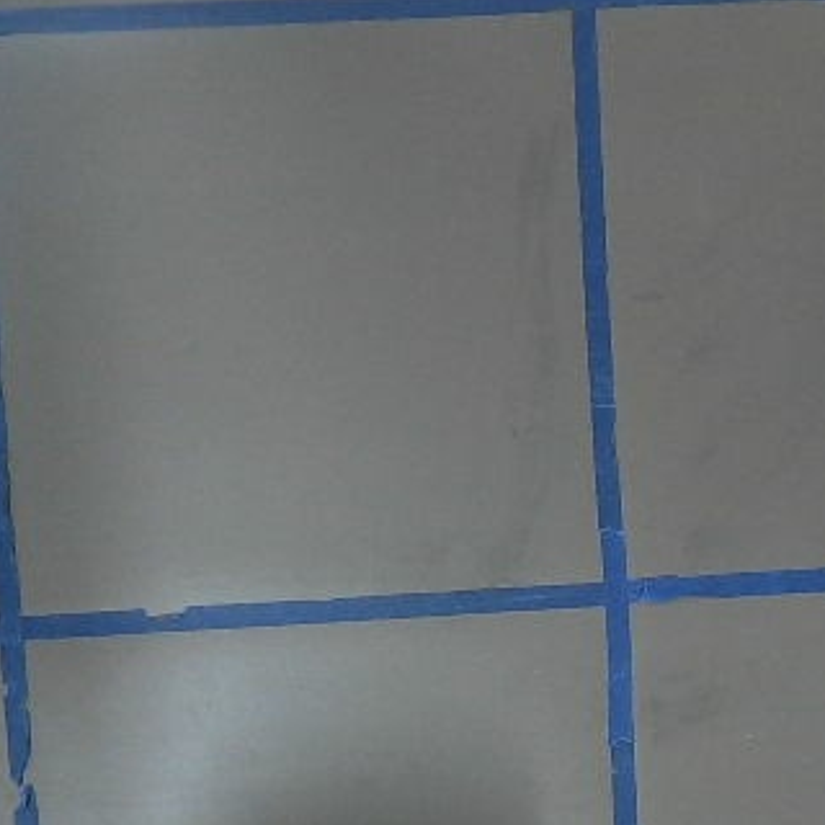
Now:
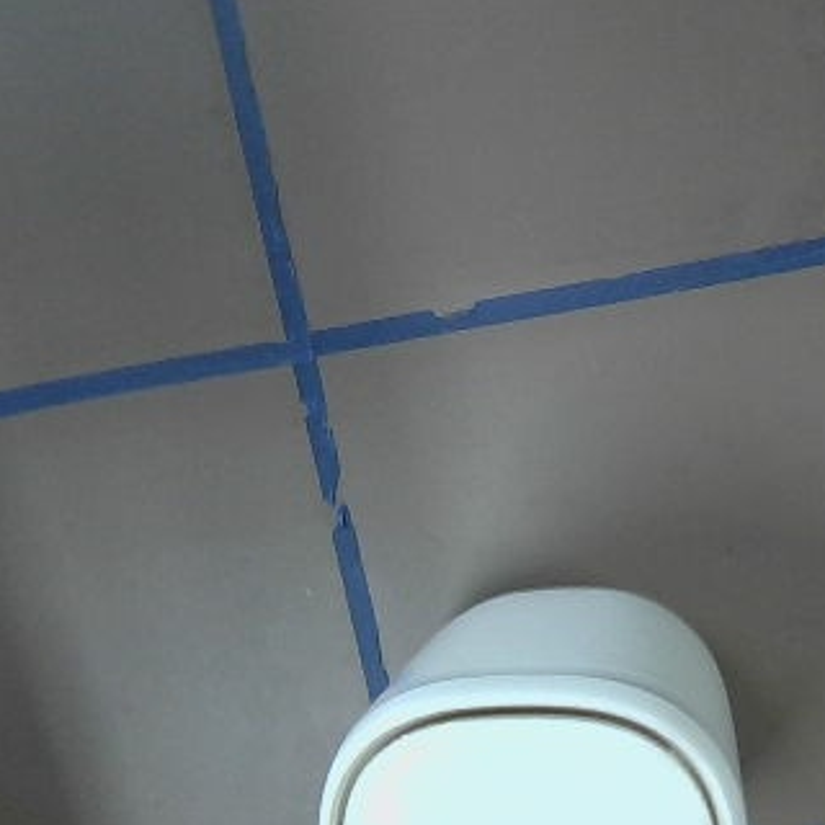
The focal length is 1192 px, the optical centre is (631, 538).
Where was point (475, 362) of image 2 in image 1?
[179, 662]
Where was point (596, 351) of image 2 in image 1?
[297, 665]
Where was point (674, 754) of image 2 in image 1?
out of view
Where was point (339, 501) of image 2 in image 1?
[25, 781]
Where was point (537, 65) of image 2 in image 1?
[271, 407]
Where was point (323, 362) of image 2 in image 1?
[31, 646]
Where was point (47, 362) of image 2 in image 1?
out of view
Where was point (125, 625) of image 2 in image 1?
out of view
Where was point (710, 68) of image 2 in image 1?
[427, 430]
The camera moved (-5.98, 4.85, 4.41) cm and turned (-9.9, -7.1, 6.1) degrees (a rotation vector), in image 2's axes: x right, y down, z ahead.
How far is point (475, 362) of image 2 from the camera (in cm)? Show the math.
In image 1: (179, 662)
Lens distortion: small
Without the rotation = (179, 662) rotated by (9.9, 7.1, -6.1) degrees = (347, 492)
Shift in y = 492 - 362 = 130 px
Pixels from centre = 492 - 538 = -46 px
Depth = (focal length · move down - pixels from centre · move ahead) / shift = (1192 · 4.85 - (-46) · 4.41) / 130 = (5781.2 - (-202.86)) / 130 = 5984.06 / 130 = 46.0 cm
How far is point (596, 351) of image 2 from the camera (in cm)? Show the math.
In image 1: (297, 665)
Lens distortion: small
Without the rotation = (297, 665) rotated by (9.9, 7.1, -6.1) degrees = (457, 484)
Shift in x = 457 - 596 = -139 px
Pixels from centre = 457 - 631 = -174 px
Depth = (focal length · move right - pixels from centre · move ahead) / shift = (1192 · (-5.98) - (-174) · 4.41) / (-139) = (-7128.16 - (-767.34)) / (-139) = -6360.82 / (-139) = 45.8 cm
